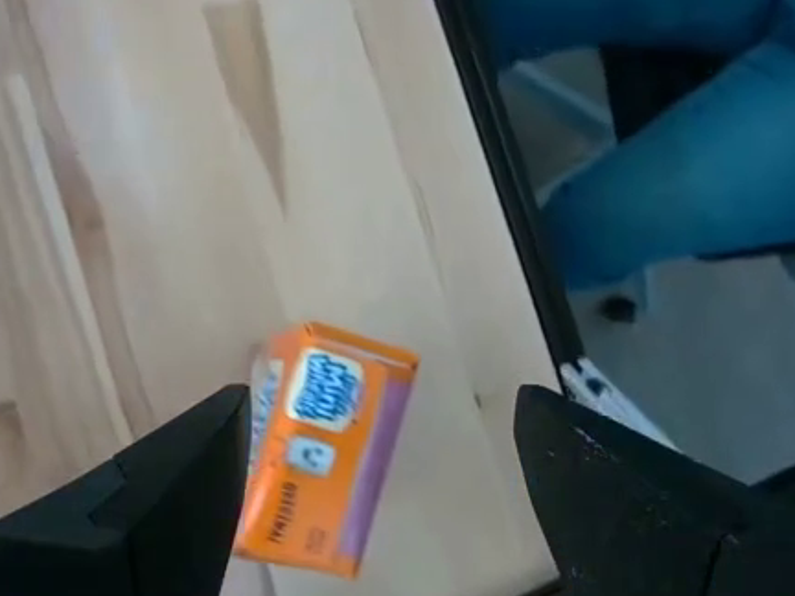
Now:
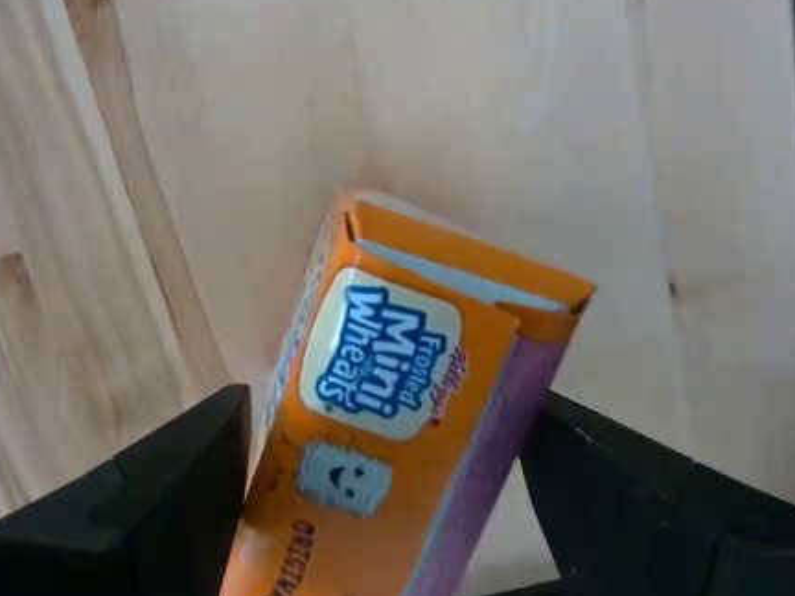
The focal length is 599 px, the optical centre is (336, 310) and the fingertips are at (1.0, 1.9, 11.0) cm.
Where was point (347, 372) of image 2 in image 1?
[310, 397]
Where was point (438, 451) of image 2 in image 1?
[357, 437]
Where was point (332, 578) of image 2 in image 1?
[305, 518]
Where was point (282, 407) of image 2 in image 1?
[276, 423]
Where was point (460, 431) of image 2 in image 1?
[366, 426]
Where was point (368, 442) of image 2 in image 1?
[322, 434]
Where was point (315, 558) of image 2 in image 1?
[296, 505]
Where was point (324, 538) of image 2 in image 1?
[301, 492]
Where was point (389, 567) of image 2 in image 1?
[335, 506]
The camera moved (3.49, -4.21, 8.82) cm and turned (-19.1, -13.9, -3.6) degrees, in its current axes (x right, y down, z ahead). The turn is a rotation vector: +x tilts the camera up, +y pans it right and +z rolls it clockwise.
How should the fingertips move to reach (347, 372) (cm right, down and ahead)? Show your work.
Match in image 1: (310, 397)
Lens distortion: small
Without the rotation = (310, 397) rotated by (19.1, 13.9, 3.6) degrees = (459, 197)
Disparity in y = 197 - 372 = -175 px
Pixels from centre = 197 - 310 = -113 px
Depth = (focal length * move down - pixels from centre * move ahead) / disparity = (599 * (-4.21) - (-113) * 8.82) / (-175) = (-2521.79 - (-996.66)) / (-175) = -1525.13 / (-175) = 8.7 cm
Right of the camera = (x - centre x) * depth / focal length = (347 - 336) * 8.7 / 599 = 0.2 cm
Down from the camera = (y - centre y) * depth / focal length = (372 - 310) * 8.7 / 599 = 0.9 cm
From the fingertips = (right, down, depth) - fingertips = (0.2, 0.9, 8.7) - (1.0, 1.9, 11.0) = (-0.8, -1.0, -2.3) cm
If I closed now, would that point be between the fingertips? maybe
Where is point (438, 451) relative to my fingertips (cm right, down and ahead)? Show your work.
Match in image 1: (357, 437)
Lens distortion: small
Without the rotation = (357, 437) rotated by (19.1, 13.9, 3.6) degrees = (505, 241)
Disparity in y = 241 - 451 = -210 px
Pixels from centre = 241 - 310 = -69 px
Depth = (focal length * move down - pixels from centre * move ahead) / disparity = (599 * (-4.21) - (-69) * 8.82) / (-210) = (-2521.79 - (-608.58)) / (-210) = -1913.21 / (-210) = 9.1 cm
Right of the camera = (x - centre x) * depth / focal length = (438 - 336) * 9.1 / 599 = 1.5 cm
Down from the camera = (y - centre y) * depth / focal length = (451 - 310) * 9.1 / 599 = 2.1 cm
From the fingertips = (right, down, depth) - fingertips = (1.5, 2.1, 9.1) - (1.0, 1.9, 11.0) = (0.5, 0.2, -1.9) cm
If I closed now, would that point be between the fingertips? yes
